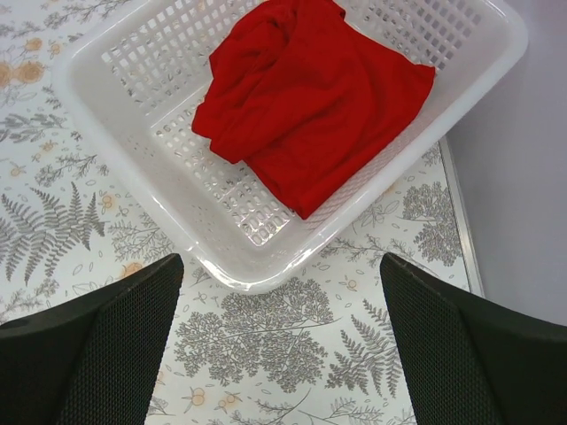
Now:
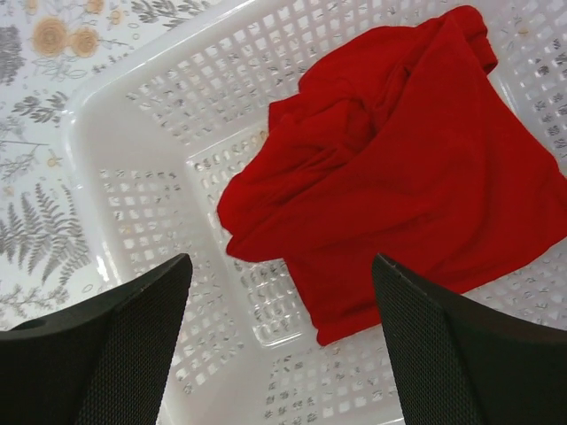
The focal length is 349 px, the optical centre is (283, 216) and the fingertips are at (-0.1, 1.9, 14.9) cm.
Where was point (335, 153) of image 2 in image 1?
[268, 52]
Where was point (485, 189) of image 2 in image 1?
[371, 78]
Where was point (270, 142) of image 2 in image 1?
[223, 60]
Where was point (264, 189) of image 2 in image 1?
[226, 96]
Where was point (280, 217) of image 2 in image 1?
[244, 111]
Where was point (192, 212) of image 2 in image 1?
[167, 165]
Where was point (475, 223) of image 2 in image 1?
[372, 99]
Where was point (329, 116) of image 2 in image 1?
[256, 32]
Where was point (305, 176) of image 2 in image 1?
[252, 77]
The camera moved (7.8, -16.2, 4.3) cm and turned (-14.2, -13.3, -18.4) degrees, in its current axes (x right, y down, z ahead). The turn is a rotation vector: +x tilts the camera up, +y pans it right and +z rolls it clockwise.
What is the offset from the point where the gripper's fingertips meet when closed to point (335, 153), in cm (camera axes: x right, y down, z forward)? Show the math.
Same point in image 1: (268, 52)
Lens distortion: small
Corrected for the turn = (268, 52) rotated by (14.2, 13.3, 18.4) degrees = (434, -60)
Shift in y = -60 − 153 = -213 px
Pixels from centre = -60 − 216 = -276 px
Depth = (focal length × move down − pixels from centre × move ahead) / shift = (349 × (-16.2) − (-276) × 4.3) / (-213) = (-5653.8 − (-1186.8)) / (-213) = -4467 / (-213) = 21.0 cm
Right of the camera = (x − centre x) × depth / focal length = (335 − 283) × 21.0 / 349 = 3.1 cm
Down from the camera = (y − centre y) × depth / focal length = (153 − 216) × 21.0 / 349 = -3.8 cm
Offset = (right, down, depth) − fingertips = (3.1, -3.8, 21.0) − (-0.1, 1.9, 14.9) = (3.2, -5.7, 6.1) cm
Between the fingers? no
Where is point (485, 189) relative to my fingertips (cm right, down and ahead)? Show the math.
Same point in image 1: (371, 78)
Lens distortion: small
Corrected for the turn = (371, 78) rotated by (14.2, 13.3, 18.4) degrees = (552, 3)
Shift in y = 3 − 189 = -186 px
Pixels from centre = 3 − 216 = -213 px
Depth = (focal length × move down − pixels from centre × move ahead) / shift = (349 × (-16.2) − (-213) × 4.3) / (-186) = (-5653.8 − (-915.9)) / (-186) = -4737.9 / (-186) = 25.5 cm
Right of the camera ≈ 15.0 cm
Down from the camera ≈ -2.0 cm
Offset = (right, down, depth) − fingertips = (15.0, -2.0, 25.5) − (-0.1, 1.9, 14.9) = (15.1, -3.9, 10.6) cm
Between the fingers? no
